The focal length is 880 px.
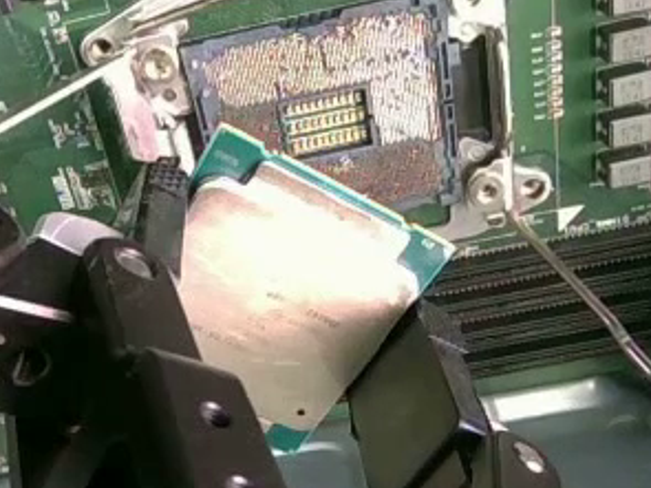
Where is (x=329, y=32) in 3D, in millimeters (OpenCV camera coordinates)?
(0, -46, 199)

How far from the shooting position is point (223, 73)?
200 mm

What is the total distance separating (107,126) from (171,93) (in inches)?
0.74

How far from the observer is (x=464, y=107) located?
21.2 centimetres

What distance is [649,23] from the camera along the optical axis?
20.2cm

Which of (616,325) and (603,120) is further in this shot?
(616,325)

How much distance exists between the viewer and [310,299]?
5.93 inches

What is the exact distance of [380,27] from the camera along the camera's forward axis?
0.200 metres

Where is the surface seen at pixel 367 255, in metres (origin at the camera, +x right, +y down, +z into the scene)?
(0.007, 0.002, 0.150)

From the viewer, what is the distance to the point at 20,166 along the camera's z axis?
0.209 m

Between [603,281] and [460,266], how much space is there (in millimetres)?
39

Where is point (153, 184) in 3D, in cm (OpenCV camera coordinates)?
(-2.8, -0.9, 14.0)

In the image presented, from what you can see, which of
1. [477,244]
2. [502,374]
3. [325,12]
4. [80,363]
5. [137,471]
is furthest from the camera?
[502,374]

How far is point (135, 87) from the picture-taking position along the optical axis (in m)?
0.192

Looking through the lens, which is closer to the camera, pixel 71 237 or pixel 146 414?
pixel 146 414

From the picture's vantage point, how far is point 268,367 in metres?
0.155

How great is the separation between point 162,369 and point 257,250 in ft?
0.181

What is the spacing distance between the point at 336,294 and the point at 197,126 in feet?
0.236

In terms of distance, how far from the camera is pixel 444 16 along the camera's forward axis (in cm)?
20.1

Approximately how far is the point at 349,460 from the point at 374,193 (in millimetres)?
77

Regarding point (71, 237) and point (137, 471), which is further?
point (71, 237)

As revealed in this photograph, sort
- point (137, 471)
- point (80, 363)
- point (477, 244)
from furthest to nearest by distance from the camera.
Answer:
point (477, 244) > point (80, 363) > point (137, 471)
